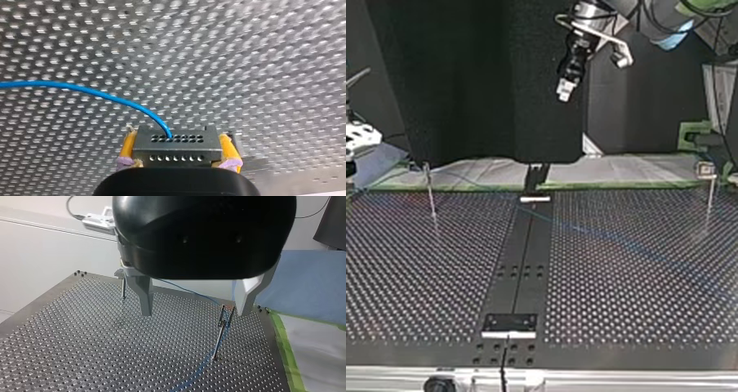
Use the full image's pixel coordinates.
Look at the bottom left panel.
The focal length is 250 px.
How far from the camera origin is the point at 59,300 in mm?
827

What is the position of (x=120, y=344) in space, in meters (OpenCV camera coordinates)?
(-0.152, 0.116, 0.680)

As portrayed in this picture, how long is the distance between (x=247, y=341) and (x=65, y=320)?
1.839ft

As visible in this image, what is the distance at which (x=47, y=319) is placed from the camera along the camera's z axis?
72.6cm

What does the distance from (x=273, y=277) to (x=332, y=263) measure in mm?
311

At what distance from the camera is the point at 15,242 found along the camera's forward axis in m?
1.543

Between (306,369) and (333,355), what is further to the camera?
(333,355)

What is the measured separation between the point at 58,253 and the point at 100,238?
0.299 metres

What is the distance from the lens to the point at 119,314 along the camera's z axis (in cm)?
81.1

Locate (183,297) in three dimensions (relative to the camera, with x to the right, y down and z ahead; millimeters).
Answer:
(29, -16, 992)

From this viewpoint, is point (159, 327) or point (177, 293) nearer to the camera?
point (159, 327)

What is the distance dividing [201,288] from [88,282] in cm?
62.5

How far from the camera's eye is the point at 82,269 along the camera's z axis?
1562 mm

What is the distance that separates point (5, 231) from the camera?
1.519 meters

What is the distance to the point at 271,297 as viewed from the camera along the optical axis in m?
1.206

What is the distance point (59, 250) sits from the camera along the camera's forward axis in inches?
59.95

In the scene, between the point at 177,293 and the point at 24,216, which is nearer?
the point at 177,293
